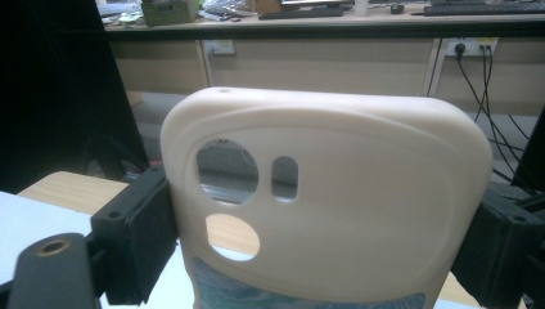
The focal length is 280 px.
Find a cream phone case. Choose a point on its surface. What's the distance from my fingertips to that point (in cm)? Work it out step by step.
Where the fingertips would meet: pixel (294, 171), depth ≈ 11.2 cm
Cream phone case: pixel (321, 198), depth ≈ 7.2 cm
Forward = object depth − fingertip depth = 7.2 − 11.2 = -4.0 cm
Right of the fingertips ≈ 0.4 cm
Down from the fingertips ≈ 0.5 cm
Total distance = √(forward² + right² + down²) = √((-4.0)² + 0.4² + 0.5²) = 4.1 cm
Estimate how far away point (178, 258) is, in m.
0.356
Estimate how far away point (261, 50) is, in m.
1.471
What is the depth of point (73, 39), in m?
1.168
